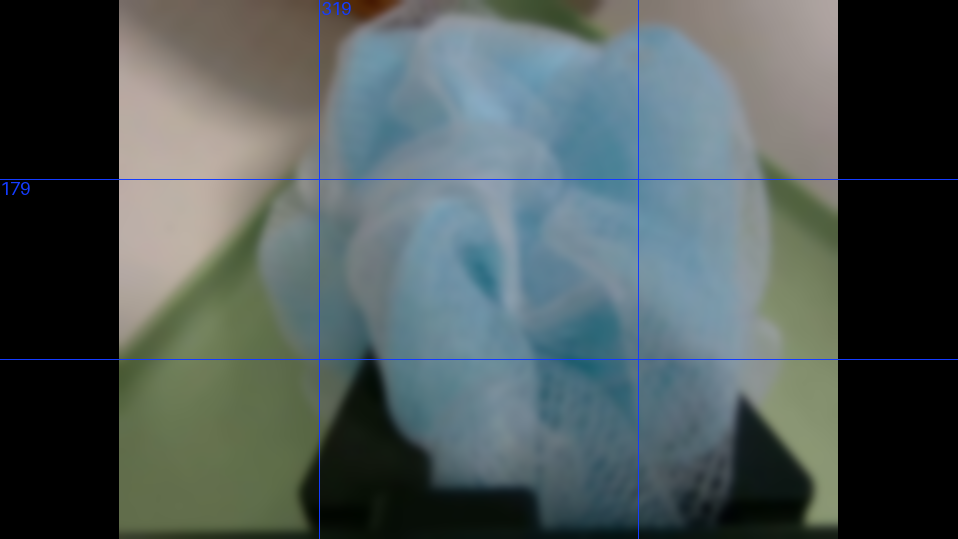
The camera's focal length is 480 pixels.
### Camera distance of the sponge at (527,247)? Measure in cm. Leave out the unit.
8.8

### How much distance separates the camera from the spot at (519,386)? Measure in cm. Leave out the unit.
7.8

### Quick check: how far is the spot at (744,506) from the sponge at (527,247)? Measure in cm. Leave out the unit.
5.3

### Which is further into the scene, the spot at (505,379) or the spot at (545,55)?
spot at (545,55)

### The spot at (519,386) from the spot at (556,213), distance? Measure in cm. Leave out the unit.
3.2

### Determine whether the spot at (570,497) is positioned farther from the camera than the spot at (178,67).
No

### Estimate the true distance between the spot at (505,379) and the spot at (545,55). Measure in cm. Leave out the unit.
6.7

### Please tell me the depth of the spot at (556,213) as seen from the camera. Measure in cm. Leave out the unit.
8.9

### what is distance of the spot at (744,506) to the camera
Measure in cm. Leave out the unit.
7.0

